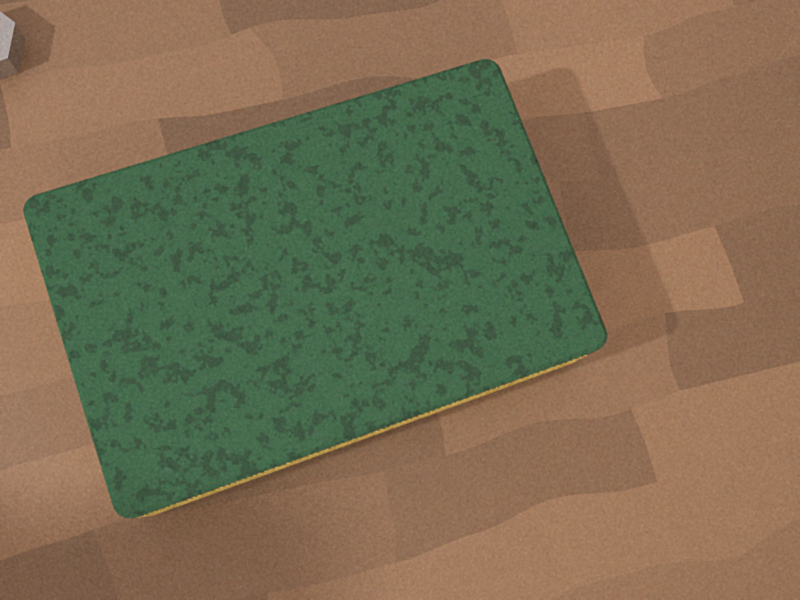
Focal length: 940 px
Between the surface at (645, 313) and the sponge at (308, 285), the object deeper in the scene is the surface at (645, 313).
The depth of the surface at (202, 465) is 19.2 centimetres.
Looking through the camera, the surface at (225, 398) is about 19.5 centimetres away.
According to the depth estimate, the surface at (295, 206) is 20.5 centimetres from the camera.
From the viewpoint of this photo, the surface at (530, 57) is 24.6 centimetres away.
